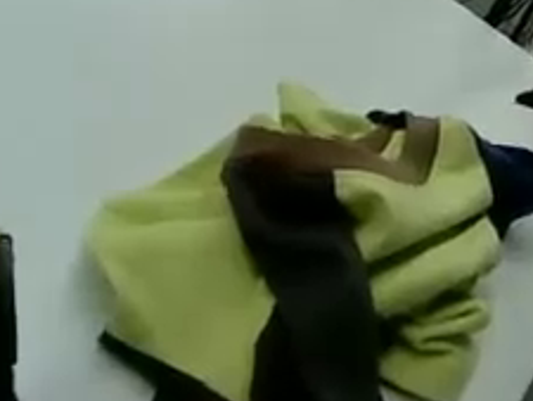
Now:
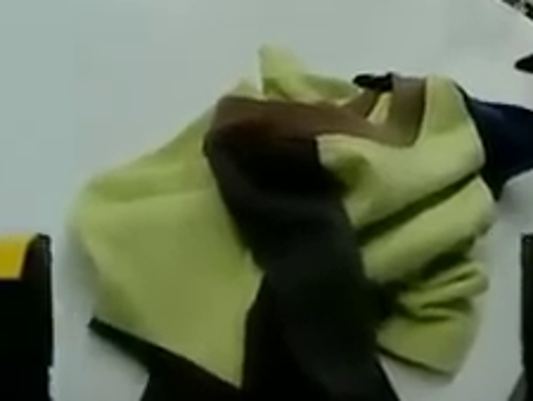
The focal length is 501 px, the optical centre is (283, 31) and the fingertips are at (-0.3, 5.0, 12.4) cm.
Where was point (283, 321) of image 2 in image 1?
[294, 347]
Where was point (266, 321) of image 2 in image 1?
[276, 346]
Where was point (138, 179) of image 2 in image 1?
[155, 203]
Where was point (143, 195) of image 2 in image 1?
[160, 219]
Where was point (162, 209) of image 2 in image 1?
[178, 234]
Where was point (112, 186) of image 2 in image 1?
[129, 208]
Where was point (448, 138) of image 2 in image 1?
[458, 178]
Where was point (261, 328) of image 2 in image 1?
[271, 353]
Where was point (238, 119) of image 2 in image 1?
[256, 150]
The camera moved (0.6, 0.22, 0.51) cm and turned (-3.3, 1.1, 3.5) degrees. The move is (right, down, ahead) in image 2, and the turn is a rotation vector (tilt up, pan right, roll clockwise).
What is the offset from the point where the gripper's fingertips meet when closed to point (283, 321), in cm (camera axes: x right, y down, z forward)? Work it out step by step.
Same point in image 1: (294, 347)
Lens distortion: too large to triangulate
Depth: about 13.7 cm
Right of the camera: about 0.0 cm
Down from the camera: about 9.0 cm
Offset = (right, down, depth) - fingertips = (0.0, 9.0, 13.7) - (-0.3, 5.0, 12.4) = (0.3, 4.0, 1.3) cm
Between the fingers? no
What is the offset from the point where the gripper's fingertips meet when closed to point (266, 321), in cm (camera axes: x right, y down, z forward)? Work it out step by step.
Same point in image 1: (276, 346)
Lens distortion: too large to triangulate
Depth: about 13.9 cm
Right of the camera: about -0.5 cm
Down from the camera: about 9.1 cm
Offset = (right, down, depth) - fingertips = (-0.5, 9.1, 13.9) - (-0.3, 5.0, 12.4) = (-0.2, 4.1, 1.5) cm
Between the fingers? no
